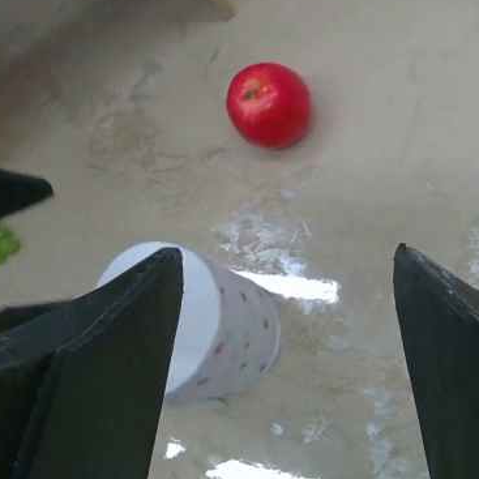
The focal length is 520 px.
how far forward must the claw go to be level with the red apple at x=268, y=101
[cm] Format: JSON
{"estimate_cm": 26.5}
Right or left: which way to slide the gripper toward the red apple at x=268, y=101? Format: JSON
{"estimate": "left"}
